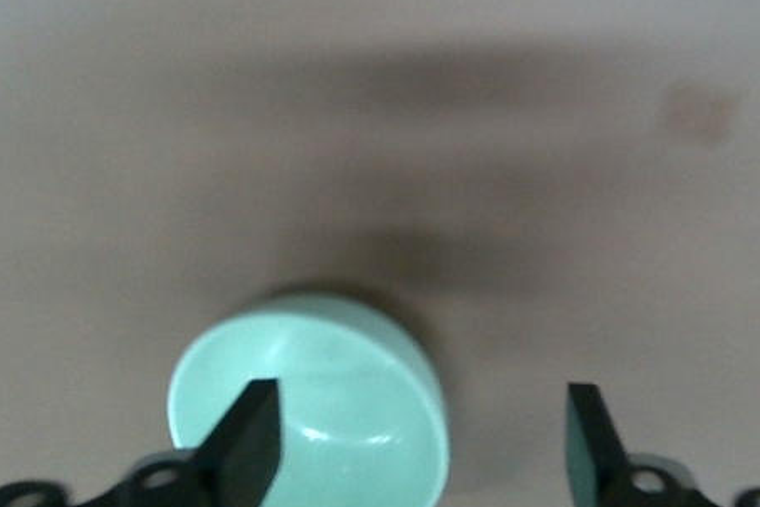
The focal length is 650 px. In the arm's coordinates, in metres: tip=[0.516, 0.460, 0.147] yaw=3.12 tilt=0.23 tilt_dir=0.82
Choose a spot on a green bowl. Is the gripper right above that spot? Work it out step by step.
Green bowl: at (363, 464)
Spot straight below the gripper: (493, 210)
Gap right in the image ≈ -0.062 m
Gap up in the image ≈ -0.129 m
Image right, in the arm's axes = (cos(yaw), sin(yaw)) = (cos(3.12), sin(3.12)) = (-1.000, 0.022)
Image up, in the arm's axes = (-sin(yaw), cos(yaw)) = (-0.022, -1.000)
Move = gap right * image right + gap up * image up = -0.062 * (-1.000, 0.022) + (-0.129) * (-0.022, -1.000) = (0.065, 0.128) m
Target = tip + move = (0.516, 0.460) + (0.065, 0.128) = (0.581, 0.588) m
Length of the move = sqrt(0.065^2 + 0.128^2) = 0.144 m
Lined up (within 0.02 m)? 0.144 >= 0.02, so no
